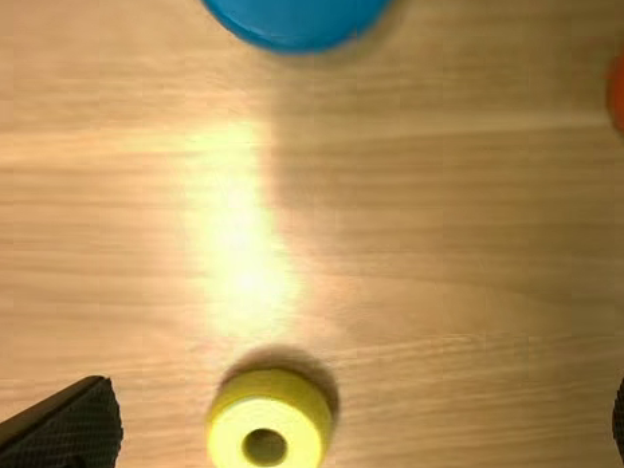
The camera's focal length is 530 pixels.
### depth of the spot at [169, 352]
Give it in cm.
Roughly 21.4 cm.

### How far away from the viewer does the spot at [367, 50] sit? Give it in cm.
Roughly 17.2 cm.

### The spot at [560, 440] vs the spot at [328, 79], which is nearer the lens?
The spot at [328, 79].

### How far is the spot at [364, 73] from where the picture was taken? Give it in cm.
Roughly 17.5 cm.

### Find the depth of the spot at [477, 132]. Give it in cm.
Roughly 17.7 cm.

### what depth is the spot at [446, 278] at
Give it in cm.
Roughly 19.5 cm.

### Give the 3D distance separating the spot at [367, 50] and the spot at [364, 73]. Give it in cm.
Roughly 0.7 cm.

